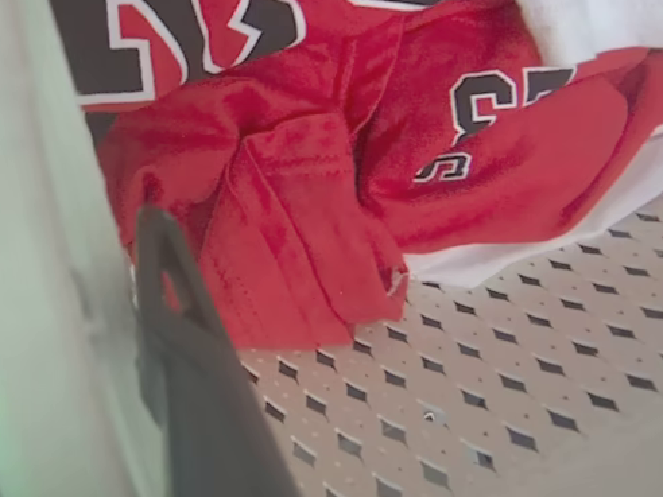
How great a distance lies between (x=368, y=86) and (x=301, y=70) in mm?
28

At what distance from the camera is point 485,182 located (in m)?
0.284

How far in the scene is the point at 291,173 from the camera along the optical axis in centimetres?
24.9

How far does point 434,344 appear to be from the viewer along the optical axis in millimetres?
276

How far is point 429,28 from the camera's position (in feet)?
0.875

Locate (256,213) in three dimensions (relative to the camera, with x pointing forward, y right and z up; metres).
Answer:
(0.242, -0.026, 0.012)

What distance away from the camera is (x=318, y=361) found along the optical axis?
10.79 inches

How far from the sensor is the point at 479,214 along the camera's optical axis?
289mm

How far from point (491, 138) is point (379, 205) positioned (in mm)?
52

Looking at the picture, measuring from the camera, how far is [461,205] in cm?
28.4

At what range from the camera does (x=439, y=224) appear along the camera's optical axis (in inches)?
11.16

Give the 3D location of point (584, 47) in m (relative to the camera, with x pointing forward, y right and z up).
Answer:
(0.277, 0.092, 0.076)

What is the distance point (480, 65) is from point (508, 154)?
3.9cm

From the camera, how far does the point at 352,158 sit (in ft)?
0.853

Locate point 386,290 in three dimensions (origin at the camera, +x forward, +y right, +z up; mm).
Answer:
(283, 20, -16)
